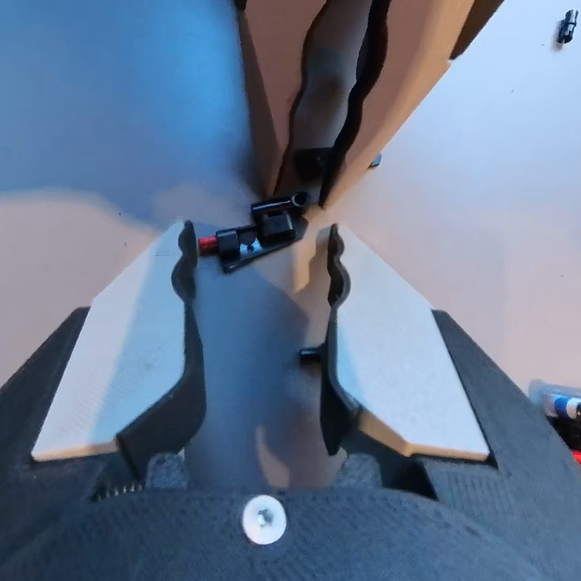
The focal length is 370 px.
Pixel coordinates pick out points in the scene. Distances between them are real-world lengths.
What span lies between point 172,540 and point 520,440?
0.06 m

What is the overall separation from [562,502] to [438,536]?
0.02 m

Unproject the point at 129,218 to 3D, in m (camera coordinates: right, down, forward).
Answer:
(-0.067, -0.030, 0.147)

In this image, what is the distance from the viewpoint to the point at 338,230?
129mm

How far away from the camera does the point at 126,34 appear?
15.7 cm

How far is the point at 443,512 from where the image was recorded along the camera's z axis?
0.181 ft

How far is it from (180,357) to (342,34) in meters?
0.17

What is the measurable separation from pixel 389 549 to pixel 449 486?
1.7 cm

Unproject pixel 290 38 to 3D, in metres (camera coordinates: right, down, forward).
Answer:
(-0.001, -0.078, 0.110)

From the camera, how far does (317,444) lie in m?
0.14

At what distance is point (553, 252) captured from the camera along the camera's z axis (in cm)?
16.9

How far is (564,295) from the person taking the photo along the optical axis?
16.7 centimetres

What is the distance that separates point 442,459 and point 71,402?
0.07m

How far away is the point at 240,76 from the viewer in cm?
16.1

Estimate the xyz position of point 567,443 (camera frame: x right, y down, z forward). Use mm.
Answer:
(92, 50, 138)

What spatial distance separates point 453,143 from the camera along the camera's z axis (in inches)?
6.72

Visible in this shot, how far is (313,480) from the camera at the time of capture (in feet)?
0.47
